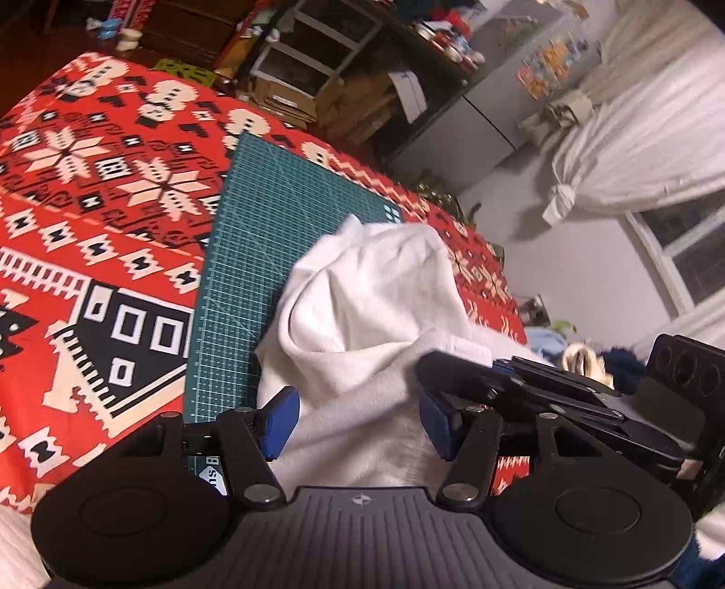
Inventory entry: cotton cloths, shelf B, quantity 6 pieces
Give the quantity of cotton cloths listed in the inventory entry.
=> 6 pieces
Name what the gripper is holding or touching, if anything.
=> A white cloth
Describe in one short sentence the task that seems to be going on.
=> A piece of white fabric is being handled, perhaps to fold or flatten it, on a work surface.
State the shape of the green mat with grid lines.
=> Rectangular
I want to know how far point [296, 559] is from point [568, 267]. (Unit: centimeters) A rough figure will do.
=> about 161 centimetres
